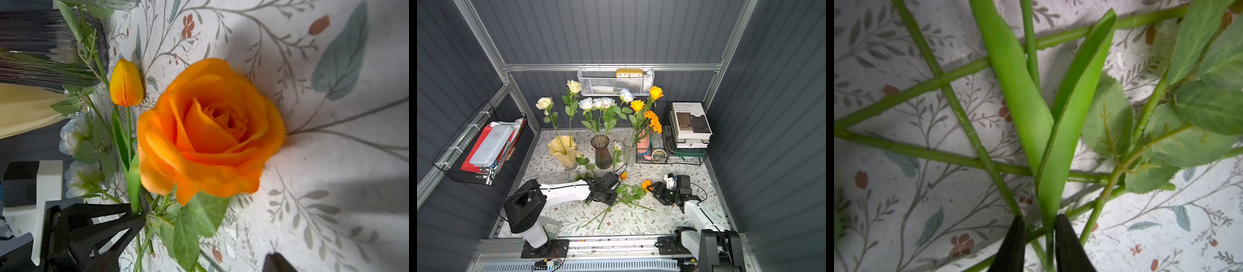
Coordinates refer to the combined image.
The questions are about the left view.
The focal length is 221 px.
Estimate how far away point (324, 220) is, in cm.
10.3
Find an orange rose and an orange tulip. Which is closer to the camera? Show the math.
Orange rose: at (210, 130), depth: about 9.7 cm
Orange tulip: at (125, 87), depth: about 22.2 cm
Comparison: 9.7 < 22.2
Closer to the camera: orange rose
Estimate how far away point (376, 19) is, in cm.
7.7
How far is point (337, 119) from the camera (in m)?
0.092
